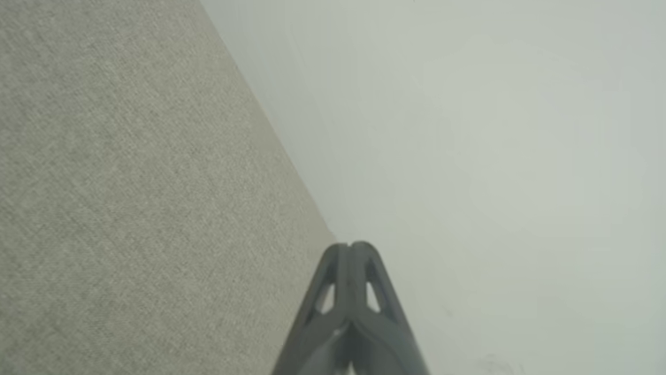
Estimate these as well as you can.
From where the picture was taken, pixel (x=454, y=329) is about 30.5 in away.
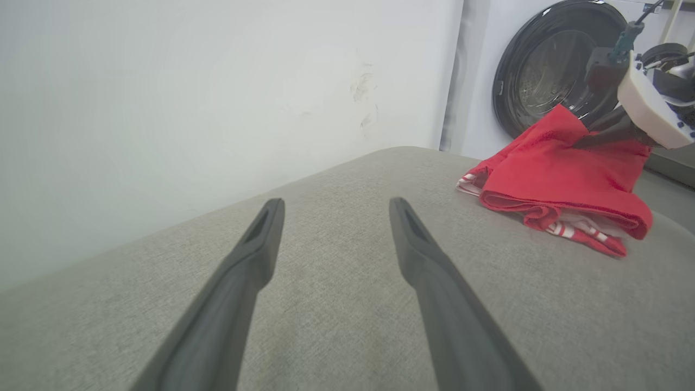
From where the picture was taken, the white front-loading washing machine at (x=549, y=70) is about 34.4 in away.
